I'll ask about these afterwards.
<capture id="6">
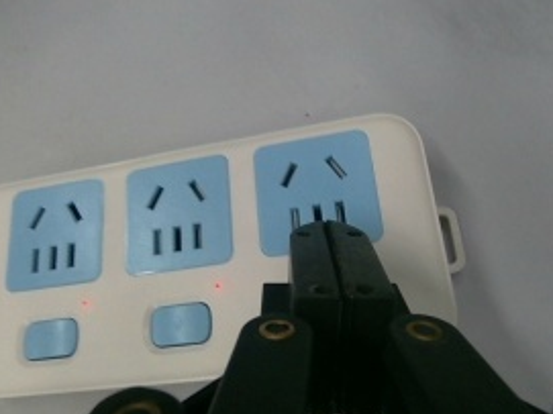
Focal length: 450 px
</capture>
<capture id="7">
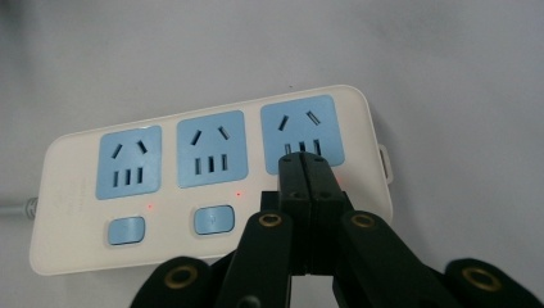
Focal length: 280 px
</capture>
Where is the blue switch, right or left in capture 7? Left.
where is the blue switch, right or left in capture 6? Left.
